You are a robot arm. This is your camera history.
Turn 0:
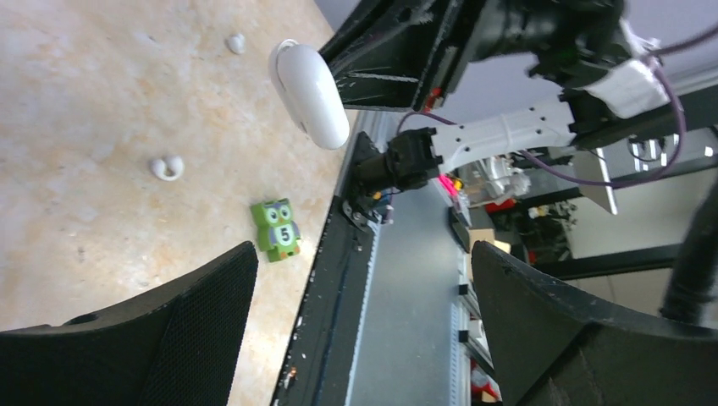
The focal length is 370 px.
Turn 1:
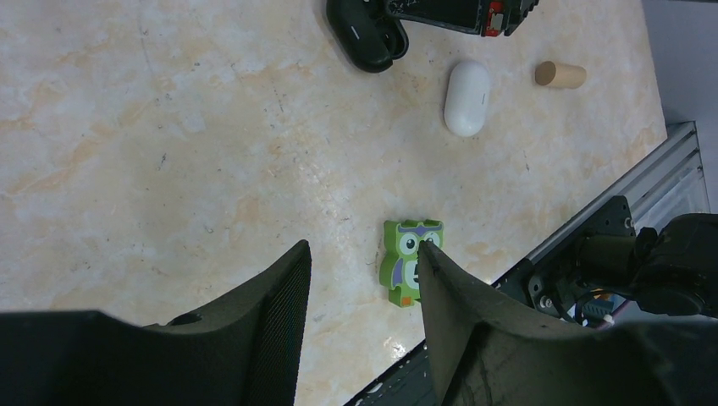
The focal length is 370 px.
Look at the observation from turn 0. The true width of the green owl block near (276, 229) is 50 millimeters.
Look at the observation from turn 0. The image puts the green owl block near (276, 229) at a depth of 422 millimeters.
